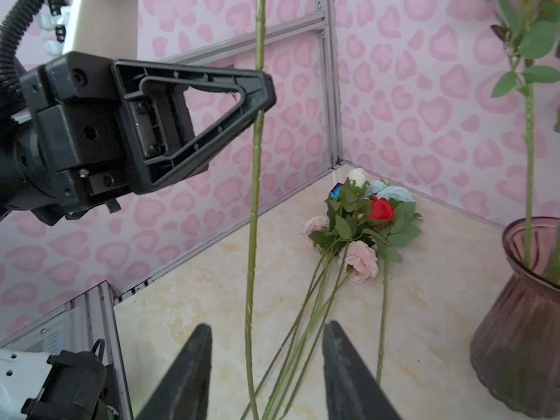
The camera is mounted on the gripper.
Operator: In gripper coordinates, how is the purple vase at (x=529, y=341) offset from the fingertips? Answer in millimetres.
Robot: right: 281, then down: 193, then forward: 129
